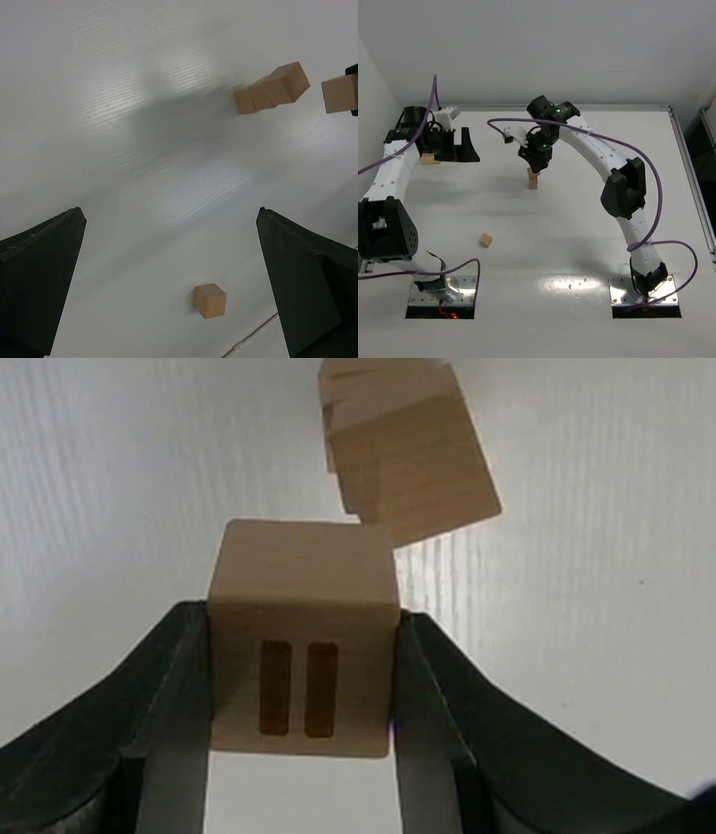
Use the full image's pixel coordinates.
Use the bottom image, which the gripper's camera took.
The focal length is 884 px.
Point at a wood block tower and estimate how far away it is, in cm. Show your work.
Location: (399, 460)
Opposite edges: (326, 462), (469, 415)
Size in pixels = sqrt((469 - 326)**2 + (462 - 415)**2) = 151 px
Physical size ~ 3.1 cm
Distance = focal length * physical size / size in pixels = 884 * 3.1 / 151 = 18.1 cm
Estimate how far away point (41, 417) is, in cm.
28.3
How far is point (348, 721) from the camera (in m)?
0.143
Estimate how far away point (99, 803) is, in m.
0.072
